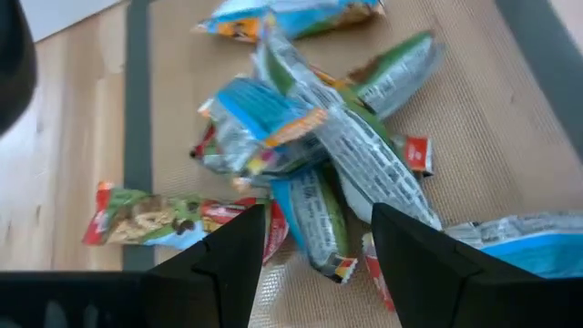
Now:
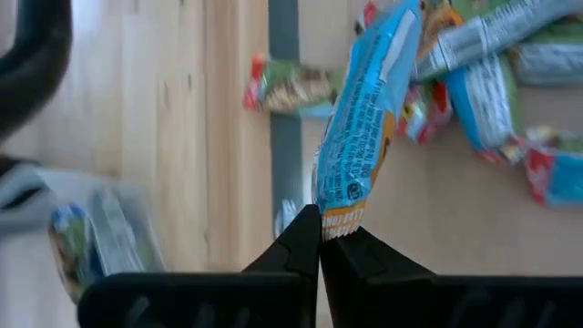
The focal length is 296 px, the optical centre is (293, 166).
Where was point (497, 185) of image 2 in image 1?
[359, 300]
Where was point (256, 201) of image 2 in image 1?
out of view
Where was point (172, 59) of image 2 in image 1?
[21, 191]
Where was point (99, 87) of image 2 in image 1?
out of view
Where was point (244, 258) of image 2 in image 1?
out of view
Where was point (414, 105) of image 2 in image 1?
hidden
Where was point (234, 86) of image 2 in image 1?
[86, 216]
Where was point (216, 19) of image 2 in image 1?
[72, 147]
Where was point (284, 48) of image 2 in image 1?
[138, 173]
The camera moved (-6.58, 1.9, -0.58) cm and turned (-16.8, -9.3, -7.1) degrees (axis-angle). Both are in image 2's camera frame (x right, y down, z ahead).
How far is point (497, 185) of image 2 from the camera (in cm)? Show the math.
In image 1: (359, 300)
Lens distortion: small
Corrected for the turn = (359, 300) rotated by (16.8, 9.3, 7.1) degrees = (392, 218)
Shift in x = 392 − 497 = -105 px
Pixels from centre = 392 − 293 = 99 px
Depth = (focal length × move right − pixels from centre × move ahead) ÷ shift = (296 × (-6.58) − 99 × (-0.58)) ÷ (-105) = (-1947.68 − (-57.42)) ÷ (-105) = -1890.26 ÷ (-105) = 18.0 cm
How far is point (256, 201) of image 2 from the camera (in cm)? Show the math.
In image 1: out of view, so can't triangulate
Estimated depth ≈ 22.8 cm
